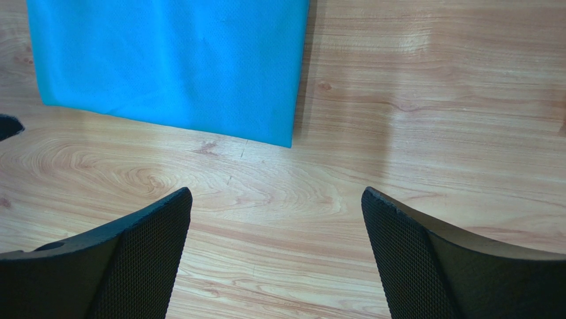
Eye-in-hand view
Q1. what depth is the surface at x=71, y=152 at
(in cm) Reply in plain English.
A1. Maybe 28.1 centimeters.

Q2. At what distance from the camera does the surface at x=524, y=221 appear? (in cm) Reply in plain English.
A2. Its depth is about 20.3 centimeters.

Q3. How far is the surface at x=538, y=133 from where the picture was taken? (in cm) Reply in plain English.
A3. The surface at x=538, y=133 sits about 18.9 centimeters away.

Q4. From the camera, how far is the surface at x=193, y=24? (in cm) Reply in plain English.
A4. I'd say 20.3 centimeters.

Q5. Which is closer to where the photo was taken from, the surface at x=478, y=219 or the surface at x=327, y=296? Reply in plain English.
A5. The surface at x=478, y=219 is nearer the lens.

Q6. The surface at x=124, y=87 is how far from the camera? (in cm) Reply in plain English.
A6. I'd estimate 22.4 centimeters.

